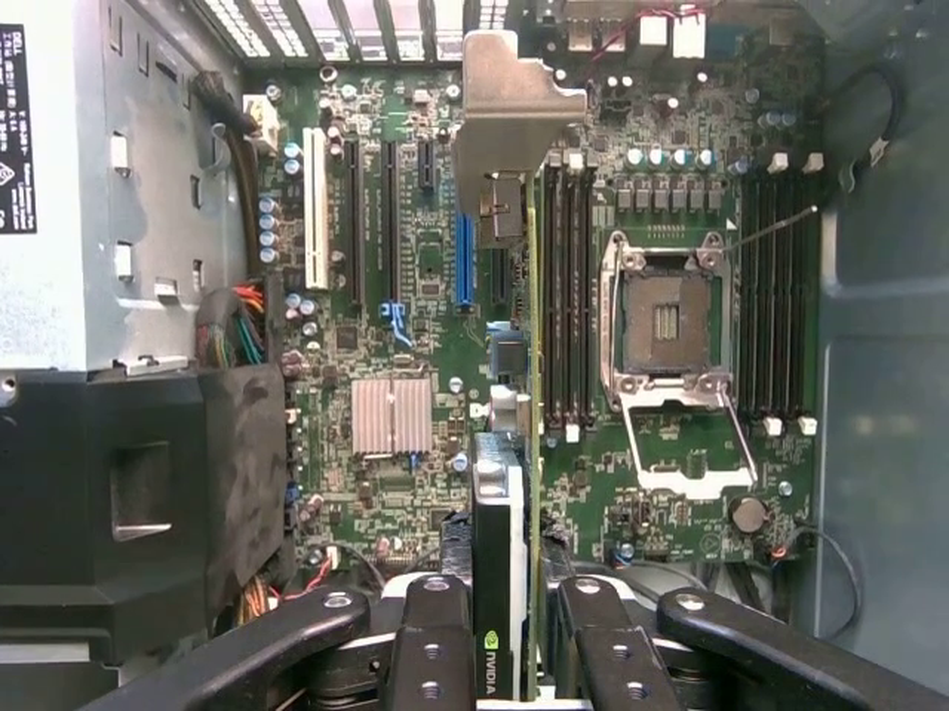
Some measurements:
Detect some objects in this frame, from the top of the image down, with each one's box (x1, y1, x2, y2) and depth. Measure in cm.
- green computer motherboard: [259, 31, 823, 566]; 33.3 cm
- black cable: [817, 62, 906, 193]; 31.1 cm
- white expansion slot: [302, 127, 329, 290]; 31.7 cm
- black RAM slot: [418, 139, 436, 193]; 32.2 cm
- black RAM slot: [380, 141, 400, 302]; 32.6 cm
- black RAM slot: [341, 141, 365, 307]; 32.5 cm
- black RAM slot: [541, 166, 559, 428]; 32.8 cm
- black RAM slot: [575, 169, 595, 427]; 33.2 cm
- black RAM slot: [558, 172, 575, 424]; 32.9 cm
- black RAM slot: [770, 175, 792, 415]; 33.7 cm
- black RAM slot: [787, 178, 808, 416]; 33.6 cm
- black RAM slot: [737, 179, 756, 418]; 33.7 cm
- black RAM slot: [746, 179, 764, 418]; 33.4 cm
- black RAM slot: [756, 179, 776, 415]; 33.5 cm
- blue expansion slot: [455, 213, 474, 310]; 32.6 cm
- black RAM slot: [489, 249, 512, 305]; 33.0 cm
- black cable: [725, 563, 765, 612]; 36.0 cm

